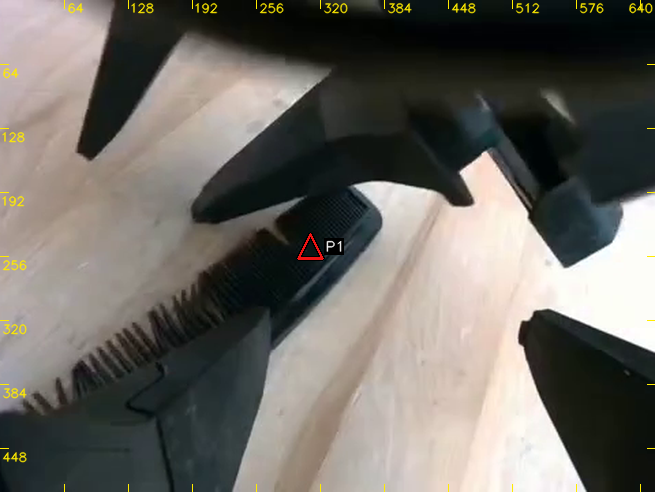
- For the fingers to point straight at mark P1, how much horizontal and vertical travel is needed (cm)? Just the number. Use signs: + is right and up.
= [-2.4, +1.0]
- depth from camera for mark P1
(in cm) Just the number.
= 13.0
